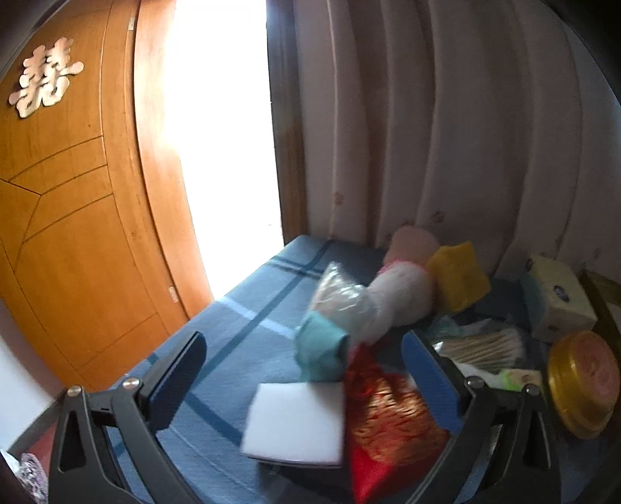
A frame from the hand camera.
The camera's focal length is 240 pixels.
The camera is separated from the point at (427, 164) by 23 centimetres.
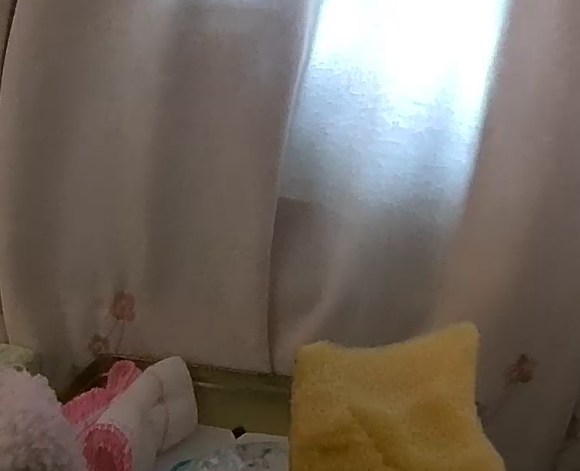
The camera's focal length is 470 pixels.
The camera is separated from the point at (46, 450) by 11 centimetres.
